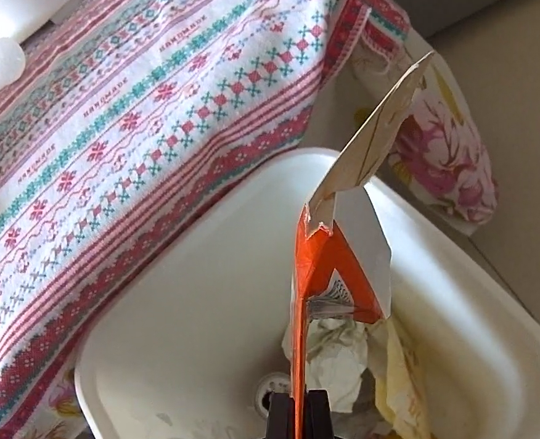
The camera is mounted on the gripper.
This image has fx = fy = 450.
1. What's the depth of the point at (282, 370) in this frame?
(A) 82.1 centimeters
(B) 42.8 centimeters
(B) 42.8 centimeters
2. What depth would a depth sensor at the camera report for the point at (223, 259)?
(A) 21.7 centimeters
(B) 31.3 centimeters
(B) 31.3 centimeters
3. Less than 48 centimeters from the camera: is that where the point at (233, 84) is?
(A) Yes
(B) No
(A) Yes
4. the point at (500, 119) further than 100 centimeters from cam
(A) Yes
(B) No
(B) No
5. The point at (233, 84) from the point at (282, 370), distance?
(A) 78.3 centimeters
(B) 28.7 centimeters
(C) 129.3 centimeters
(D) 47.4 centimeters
(B) 28.7 centimeters
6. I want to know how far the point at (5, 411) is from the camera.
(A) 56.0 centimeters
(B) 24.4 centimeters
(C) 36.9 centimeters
(B) 24.4 centimeters
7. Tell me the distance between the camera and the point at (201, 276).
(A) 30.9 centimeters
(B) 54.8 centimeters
(A) 30.9 centimeters
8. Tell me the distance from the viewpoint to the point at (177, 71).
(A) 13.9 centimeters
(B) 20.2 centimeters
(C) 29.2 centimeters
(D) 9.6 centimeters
(C) 29.2 centimeters
